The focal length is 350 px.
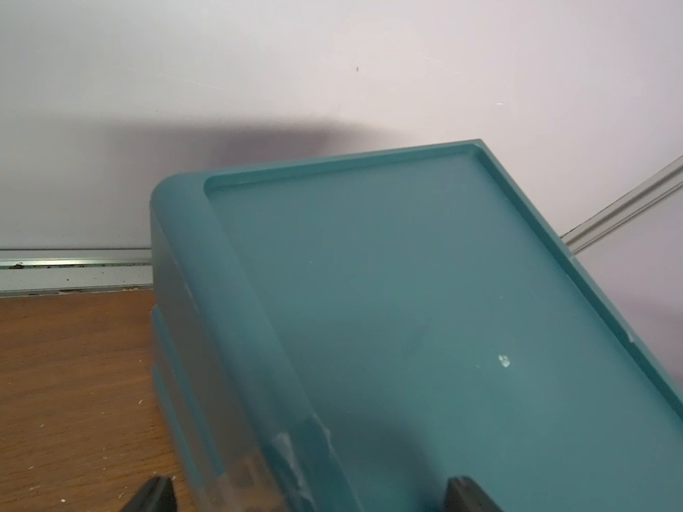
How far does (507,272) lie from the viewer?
0.536 ft

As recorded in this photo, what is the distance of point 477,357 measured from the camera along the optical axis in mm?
129

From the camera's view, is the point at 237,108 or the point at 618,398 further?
the point at 237,108

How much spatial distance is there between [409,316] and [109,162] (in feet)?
0.782

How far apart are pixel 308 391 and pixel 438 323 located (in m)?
0.058

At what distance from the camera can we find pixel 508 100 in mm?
322

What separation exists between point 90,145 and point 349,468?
25.2 centimetres

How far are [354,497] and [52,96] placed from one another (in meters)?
0.251

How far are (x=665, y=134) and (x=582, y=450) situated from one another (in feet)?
1.596

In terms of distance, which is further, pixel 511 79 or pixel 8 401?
pixel 511 79

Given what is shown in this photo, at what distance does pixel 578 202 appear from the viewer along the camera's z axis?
545mm

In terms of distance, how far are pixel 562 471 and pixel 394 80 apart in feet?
0.795

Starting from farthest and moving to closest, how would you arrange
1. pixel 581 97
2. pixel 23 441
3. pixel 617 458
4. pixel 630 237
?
pixel 630 237
pixel 581 97
pixel 23 441
pixel 617 458

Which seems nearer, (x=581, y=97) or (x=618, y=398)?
(x=618, y=398)

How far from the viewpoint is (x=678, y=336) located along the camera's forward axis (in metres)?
0.533

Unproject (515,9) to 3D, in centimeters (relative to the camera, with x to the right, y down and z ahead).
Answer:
(11.6, -15.4, 25.3)

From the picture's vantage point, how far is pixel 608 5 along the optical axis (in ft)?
0.903

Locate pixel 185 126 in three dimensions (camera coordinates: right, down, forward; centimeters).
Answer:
(-10.9, -8.4, 23.9)

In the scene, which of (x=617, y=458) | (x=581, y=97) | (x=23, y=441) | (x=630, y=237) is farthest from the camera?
(x=630, y=237)

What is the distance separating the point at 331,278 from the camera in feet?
0.390

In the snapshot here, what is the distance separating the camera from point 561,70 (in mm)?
314

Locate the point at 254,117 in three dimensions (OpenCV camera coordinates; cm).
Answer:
(-6.4, -9.3, 25.2)

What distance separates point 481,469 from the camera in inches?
4.16
